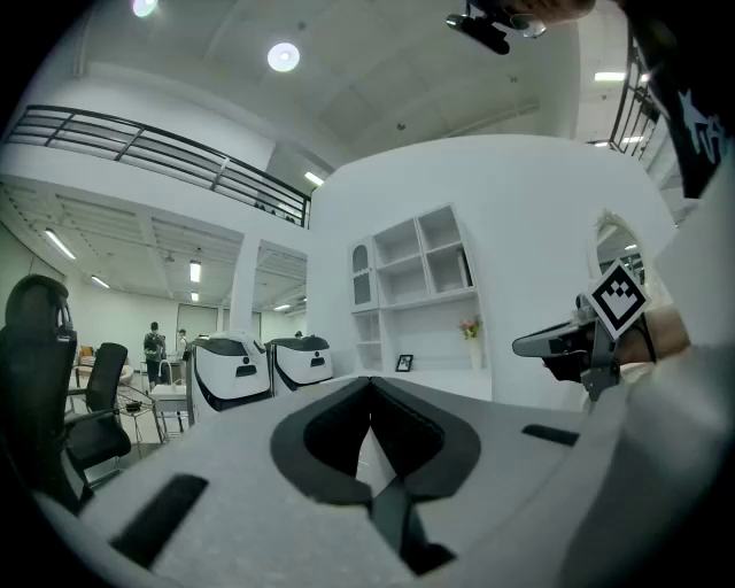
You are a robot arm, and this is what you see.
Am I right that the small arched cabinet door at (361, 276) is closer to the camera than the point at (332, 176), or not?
Yes
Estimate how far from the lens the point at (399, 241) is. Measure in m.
It's 1.565 metres away.
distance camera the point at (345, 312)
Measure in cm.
The camera is 189.2 centimetres from the point at (345, 312).
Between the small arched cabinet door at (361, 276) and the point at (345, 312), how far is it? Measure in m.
roughly 0.594 metres
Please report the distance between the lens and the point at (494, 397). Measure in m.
It's roughly 0.923 metres from the lens.
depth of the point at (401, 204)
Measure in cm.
161.9 centimetres.
